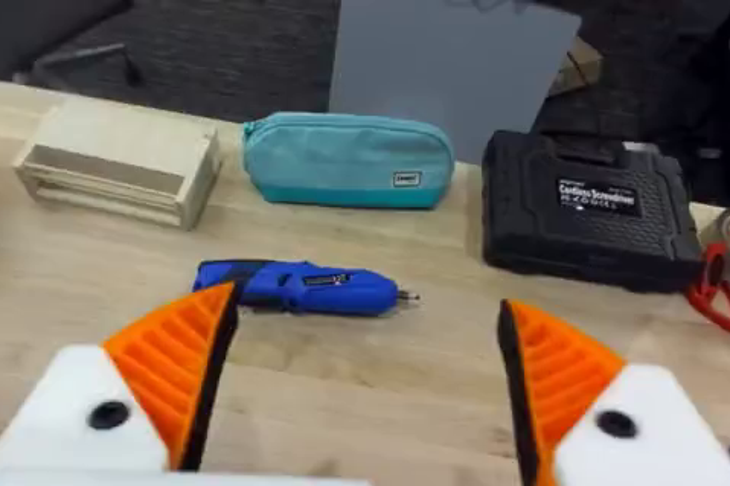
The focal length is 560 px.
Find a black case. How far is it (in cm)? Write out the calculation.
Location: (613, 238)
Edge pixels: (483, 197), (696, 229)
Apparent size = √((696 − 483)² + (229 − 197)²) = 215 px
Actual size ≈ 22.6 cm
Distance = focal length × actual size ÷ apparent size = 560 × 22.6 ÷ 215 = 58.9 cm
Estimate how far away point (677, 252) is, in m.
0.579
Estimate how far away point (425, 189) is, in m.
0.643
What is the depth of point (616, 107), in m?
2.147
